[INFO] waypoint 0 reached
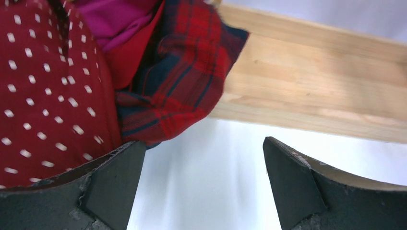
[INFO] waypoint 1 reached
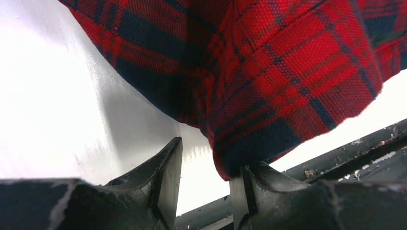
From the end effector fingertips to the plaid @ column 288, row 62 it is 8.3cm.
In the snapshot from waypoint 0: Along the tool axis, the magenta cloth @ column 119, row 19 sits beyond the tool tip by 13.7cm.
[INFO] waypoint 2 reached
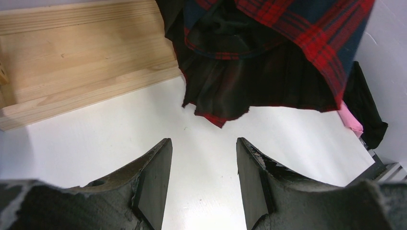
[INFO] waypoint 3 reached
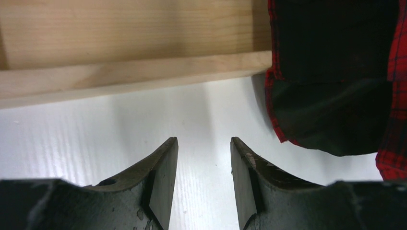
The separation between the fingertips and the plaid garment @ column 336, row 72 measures 15.2cm.
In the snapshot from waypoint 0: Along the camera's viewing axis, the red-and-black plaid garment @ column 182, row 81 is 17.8cm out.
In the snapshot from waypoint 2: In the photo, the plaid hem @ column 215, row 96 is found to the right of the gripper.
